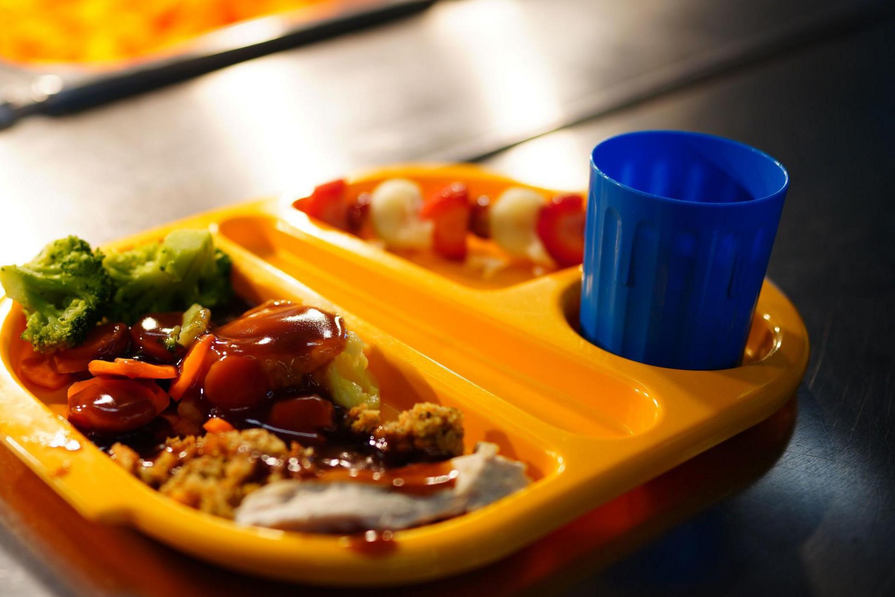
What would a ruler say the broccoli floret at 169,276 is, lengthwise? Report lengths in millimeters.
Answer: My estimate is 49mm.
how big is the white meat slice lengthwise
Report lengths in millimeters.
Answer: I make the white meat slice about 98mm.
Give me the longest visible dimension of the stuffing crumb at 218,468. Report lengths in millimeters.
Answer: 58mm, roughly.
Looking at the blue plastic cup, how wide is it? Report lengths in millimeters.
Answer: Best guess: 72mm.
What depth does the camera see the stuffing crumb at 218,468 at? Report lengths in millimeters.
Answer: 475mm from the camera.
